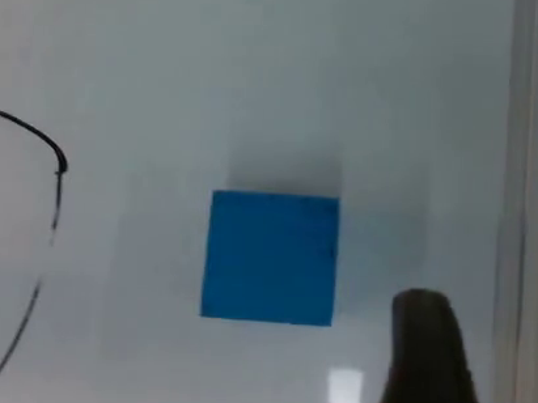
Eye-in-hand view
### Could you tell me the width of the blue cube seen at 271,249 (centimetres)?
4.9 centimetres

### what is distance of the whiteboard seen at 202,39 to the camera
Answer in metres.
0.379 metres

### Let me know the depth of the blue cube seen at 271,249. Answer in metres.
0.306 metres

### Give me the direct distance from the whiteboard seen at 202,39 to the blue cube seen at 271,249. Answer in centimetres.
12.1 centimetres

